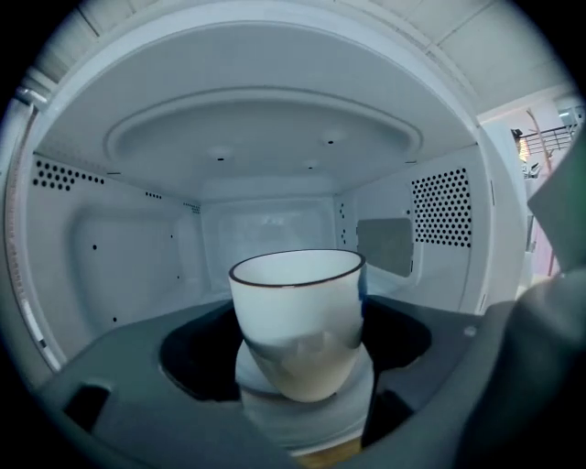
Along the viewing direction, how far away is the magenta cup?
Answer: I can't answer that: there isn't a magenta cup in the photo.
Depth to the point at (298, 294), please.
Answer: Looks like 51 millimeters.
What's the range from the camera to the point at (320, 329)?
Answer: Approximately 53 millimeters.
